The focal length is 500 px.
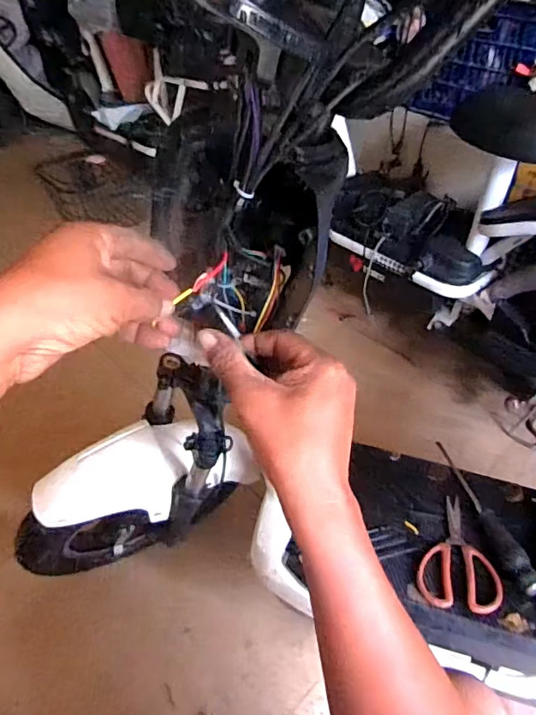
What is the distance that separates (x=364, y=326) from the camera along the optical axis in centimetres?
143.1

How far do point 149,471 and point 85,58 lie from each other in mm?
2257

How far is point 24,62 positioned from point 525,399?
2.528 metres

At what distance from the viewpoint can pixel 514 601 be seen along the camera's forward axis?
0.613 meters

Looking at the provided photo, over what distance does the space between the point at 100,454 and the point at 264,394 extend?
0.488 meters

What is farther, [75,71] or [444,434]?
[75,71]

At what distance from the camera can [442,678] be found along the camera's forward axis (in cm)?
34.8

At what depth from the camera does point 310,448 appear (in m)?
0.344

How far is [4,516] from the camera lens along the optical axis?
115.0 cm

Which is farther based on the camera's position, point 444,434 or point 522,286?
point 444,434

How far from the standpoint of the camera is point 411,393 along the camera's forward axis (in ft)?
4.494

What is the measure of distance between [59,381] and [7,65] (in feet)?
6.167

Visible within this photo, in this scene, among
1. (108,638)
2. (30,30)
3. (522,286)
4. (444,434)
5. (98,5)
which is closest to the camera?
(108,638)

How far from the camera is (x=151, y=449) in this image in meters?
0.761

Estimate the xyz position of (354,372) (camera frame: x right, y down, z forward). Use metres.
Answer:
(0.257, 0.044, 1.443)

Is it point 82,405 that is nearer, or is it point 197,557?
point 197,557

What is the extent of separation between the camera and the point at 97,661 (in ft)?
3.054

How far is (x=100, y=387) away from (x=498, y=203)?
1.079m

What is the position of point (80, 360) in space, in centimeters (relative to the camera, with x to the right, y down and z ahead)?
(-46.6, 0.5, 131.7)

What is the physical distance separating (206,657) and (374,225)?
3.395 ft

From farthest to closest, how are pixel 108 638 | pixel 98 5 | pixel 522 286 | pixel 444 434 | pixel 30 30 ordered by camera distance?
1. pixel 30 30
2. pixel 98 5
3. pixel 444 434
4. pixel 522 286
5. pixel 108 638

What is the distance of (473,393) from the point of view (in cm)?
128.3

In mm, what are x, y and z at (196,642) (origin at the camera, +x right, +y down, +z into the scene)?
(-122, 505, 916)
